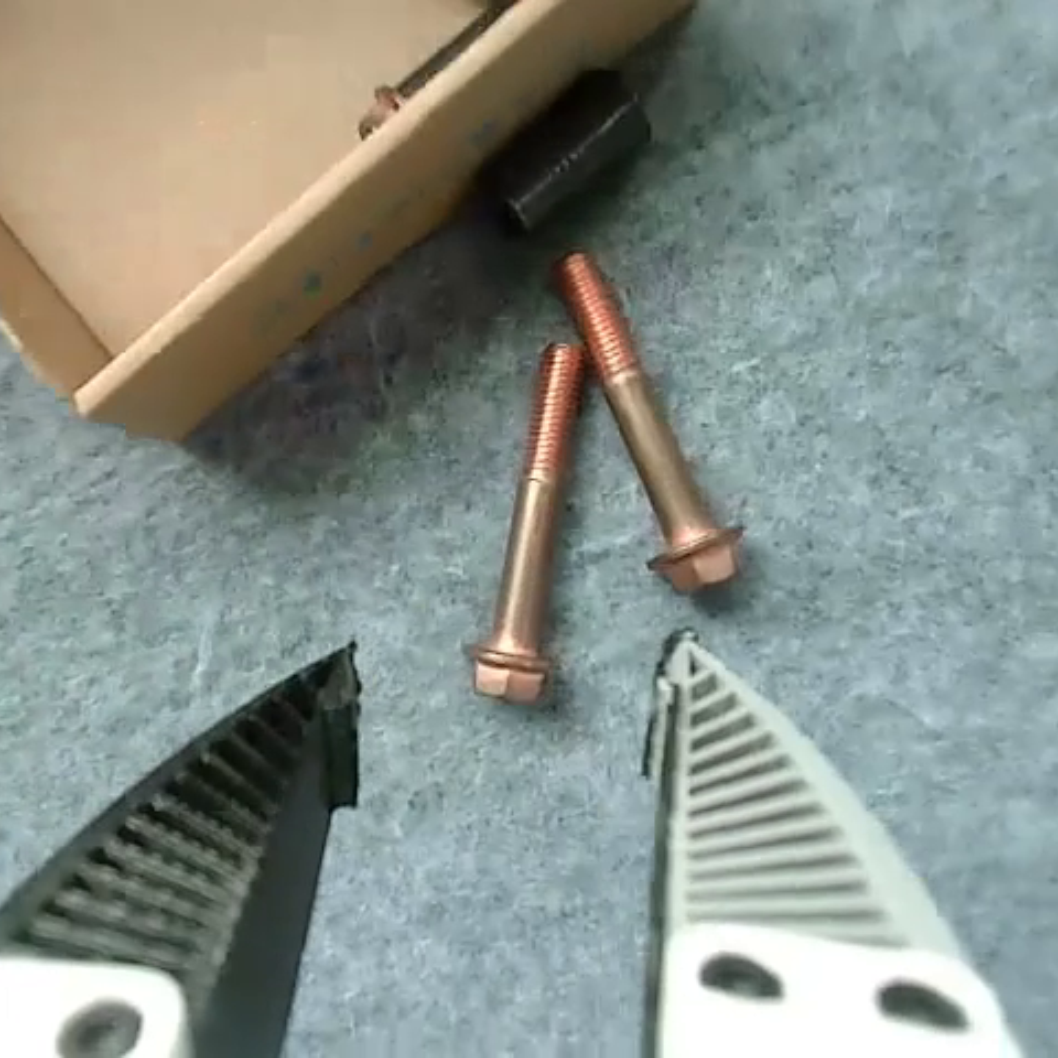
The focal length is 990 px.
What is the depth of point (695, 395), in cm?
21.1
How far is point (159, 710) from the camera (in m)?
0.223
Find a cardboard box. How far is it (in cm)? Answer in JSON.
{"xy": [146, 181], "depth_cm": 22.6}
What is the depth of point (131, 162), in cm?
22.7
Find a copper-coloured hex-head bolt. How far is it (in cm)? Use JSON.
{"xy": [704, 552], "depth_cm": 19.6}
